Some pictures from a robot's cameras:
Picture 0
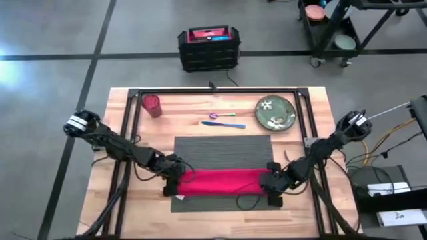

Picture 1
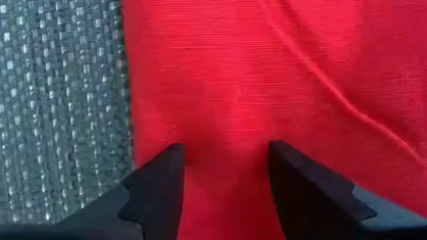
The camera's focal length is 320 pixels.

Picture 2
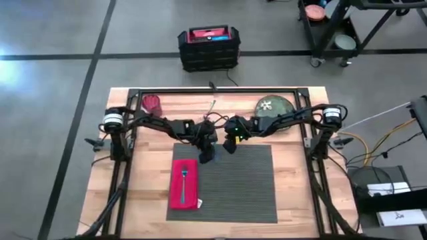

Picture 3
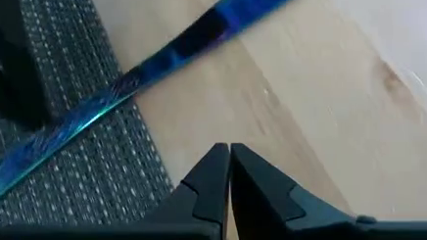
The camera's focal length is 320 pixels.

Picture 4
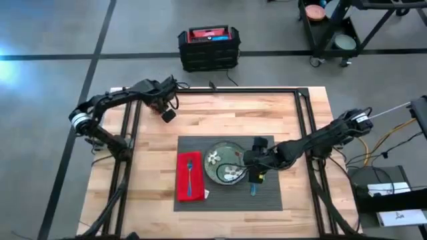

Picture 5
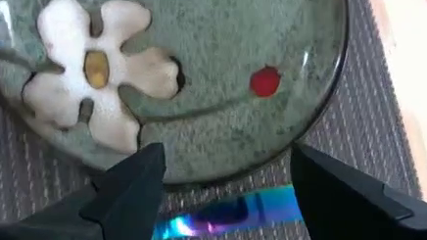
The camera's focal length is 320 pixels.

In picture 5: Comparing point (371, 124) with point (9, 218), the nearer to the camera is point (9, 218).
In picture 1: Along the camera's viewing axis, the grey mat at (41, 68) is 111 mm out.
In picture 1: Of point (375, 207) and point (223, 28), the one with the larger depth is point (223, 28).
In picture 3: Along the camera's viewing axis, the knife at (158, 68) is 150 mm out.
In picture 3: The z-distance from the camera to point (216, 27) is 151 mm.
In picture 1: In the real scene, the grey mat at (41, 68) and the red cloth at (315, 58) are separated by 95 mm, point to point.
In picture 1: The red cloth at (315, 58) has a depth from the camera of 105 mm.
